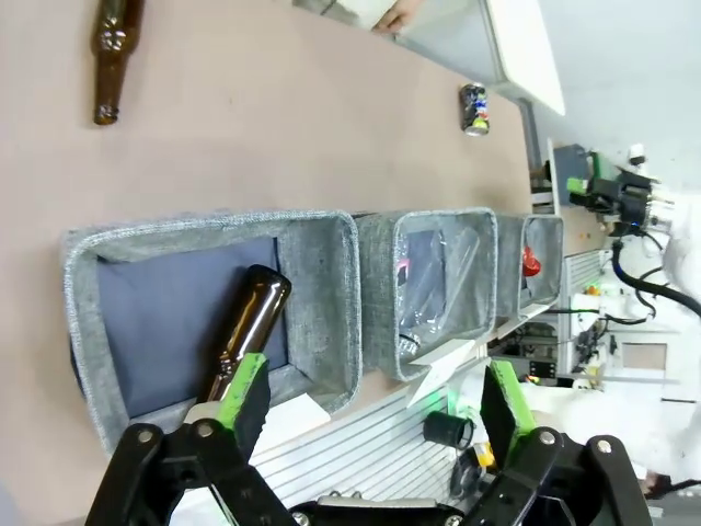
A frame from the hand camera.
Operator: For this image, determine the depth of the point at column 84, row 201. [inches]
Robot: 12.7
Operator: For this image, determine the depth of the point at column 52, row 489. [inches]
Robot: 10.5
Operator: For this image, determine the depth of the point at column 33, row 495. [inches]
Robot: 9.8
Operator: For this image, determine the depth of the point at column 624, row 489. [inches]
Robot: 2.7
